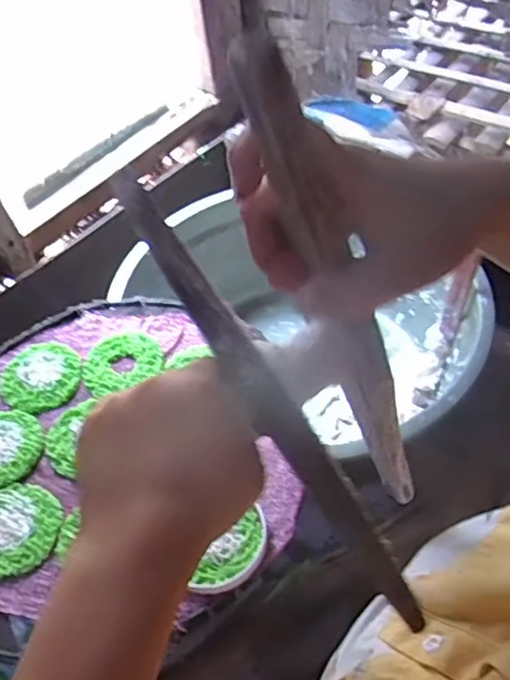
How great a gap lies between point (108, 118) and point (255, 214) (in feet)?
3.304

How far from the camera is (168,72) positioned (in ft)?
3.352

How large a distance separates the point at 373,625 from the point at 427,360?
40.6 cm

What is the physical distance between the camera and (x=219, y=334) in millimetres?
278

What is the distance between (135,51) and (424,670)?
3.358 feet

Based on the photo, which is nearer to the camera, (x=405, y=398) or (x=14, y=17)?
(x=405, y=398)

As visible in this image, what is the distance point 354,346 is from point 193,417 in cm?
8.1

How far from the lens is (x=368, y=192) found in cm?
23.9

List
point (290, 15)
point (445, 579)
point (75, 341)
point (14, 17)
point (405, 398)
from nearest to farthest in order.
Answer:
1. point (445, 579)
2. point (75, 341)
3. point (405, 398)
4. point (290, 15)
5. point (14, 17)

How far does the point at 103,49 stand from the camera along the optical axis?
104.8cm

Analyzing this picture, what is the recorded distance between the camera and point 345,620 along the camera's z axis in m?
0.571

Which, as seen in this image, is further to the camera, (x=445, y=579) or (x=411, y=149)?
(x=411, y=149)

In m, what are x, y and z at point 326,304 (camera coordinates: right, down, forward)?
(0.031, -0.016, 0.261)

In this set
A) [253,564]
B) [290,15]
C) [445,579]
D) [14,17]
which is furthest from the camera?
[14,17]

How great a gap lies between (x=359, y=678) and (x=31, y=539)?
11.44 inches

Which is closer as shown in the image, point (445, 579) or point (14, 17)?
point (445, 579)

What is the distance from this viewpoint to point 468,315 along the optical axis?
651mm

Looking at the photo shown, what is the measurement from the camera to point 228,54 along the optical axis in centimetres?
95.0

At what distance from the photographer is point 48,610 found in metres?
0.224

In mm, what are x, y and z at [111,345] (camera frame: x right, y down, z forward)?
(-150, 5, 615)

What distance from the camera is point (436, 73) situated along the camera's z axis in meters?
0.993

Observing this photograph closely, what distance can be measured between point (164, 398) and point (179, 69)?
0.892m

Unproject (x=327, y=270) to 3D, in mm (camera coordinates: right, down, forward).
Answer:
(31, -29, 249)
